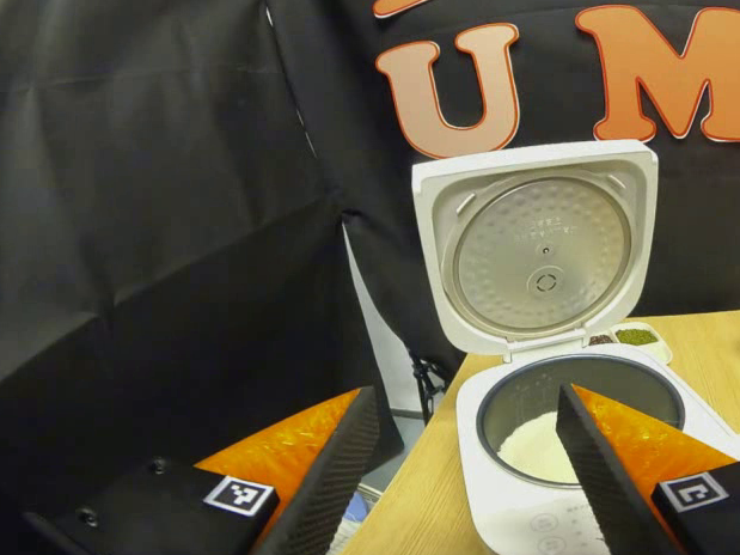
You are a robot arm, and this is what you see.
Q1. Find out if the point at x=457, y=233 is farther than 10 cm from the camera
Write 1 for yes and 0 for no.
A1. 1

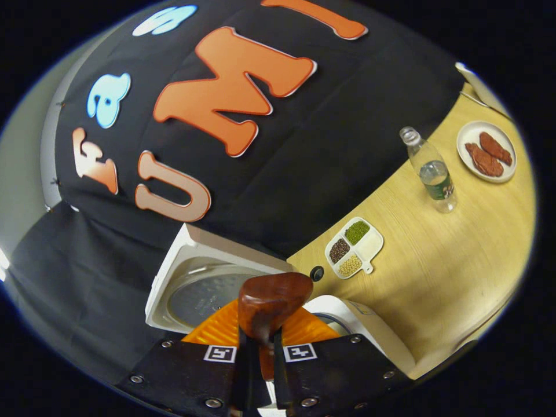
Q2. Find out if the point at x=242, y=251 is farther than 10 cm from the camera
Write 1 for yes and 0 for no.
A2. 1

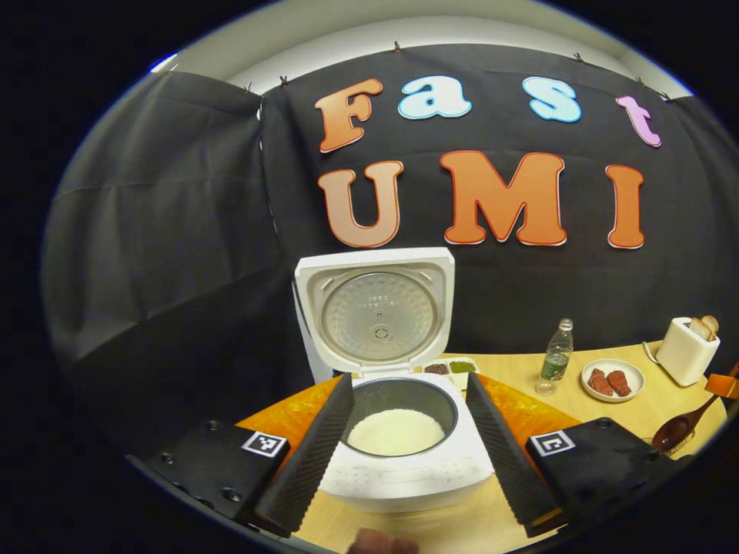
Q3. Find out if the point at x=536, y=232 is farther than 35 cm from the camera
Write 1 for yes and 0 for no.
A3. 1

